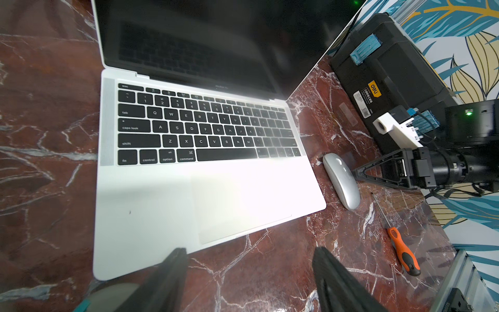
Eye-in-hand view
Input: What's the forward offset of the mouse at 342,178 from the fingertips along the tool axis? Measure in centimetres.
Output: 22.5
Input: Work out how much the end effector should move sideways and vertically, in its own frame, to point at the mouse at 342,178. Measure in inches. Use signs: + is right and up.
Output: [+7.2, -4.2]
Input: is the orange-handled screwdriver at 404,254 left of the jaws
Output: no
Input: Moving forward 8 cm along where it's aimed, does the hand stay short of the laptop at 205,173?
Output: yes
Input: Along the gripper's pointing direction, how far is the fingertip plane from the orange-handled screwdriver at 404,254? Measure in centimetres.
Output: 16.3
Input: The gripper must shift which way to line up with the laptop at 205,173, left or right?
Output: left
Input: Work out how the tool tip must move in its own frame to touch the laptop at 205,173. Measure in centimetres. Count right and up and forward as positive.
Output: [-5.5, -3.1, +12.2]
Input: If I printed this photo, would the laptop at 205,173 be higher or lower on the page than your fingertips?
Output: higher
